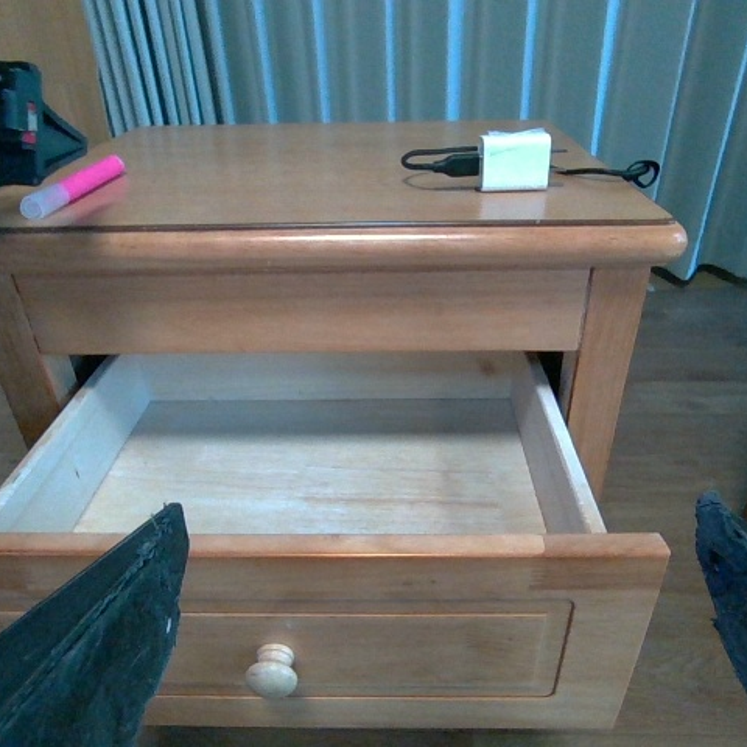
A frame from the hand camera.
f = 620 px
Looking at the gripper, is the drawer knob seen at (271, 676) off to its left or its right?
Left.
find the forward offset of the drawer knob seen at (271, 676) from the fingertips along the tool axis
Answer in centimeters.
10.9 centimeters.
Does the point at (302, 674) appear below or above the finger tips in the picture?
Below.
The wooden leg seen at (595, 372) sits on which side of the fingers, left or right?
Right.
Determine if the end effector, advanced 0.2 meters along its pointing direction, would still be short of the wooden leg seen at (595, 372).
Yes.
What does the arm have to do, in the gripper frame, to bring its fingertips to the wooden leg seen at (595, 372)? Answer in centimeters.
Right 13.8 centimeters; down 13.9 centimeters; forward 29.7 centimeters.
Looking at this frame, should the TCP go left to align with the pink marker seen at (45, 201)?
Yes.
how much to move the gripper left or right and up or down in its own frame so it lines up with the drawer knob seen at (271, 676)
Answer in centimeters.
Left 6.1 centimeters; down 20.0 centimeters.
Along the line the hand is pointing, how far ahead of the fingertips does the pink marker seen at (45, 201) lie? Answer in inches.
12.9 inches.
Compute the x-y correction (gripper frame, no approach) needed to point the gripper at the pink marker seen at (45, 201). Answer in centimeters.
Left 22.7 centimeters; down 2.9 centimeters.
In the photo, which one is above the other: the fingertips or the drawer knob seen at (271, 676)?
The fingertips.
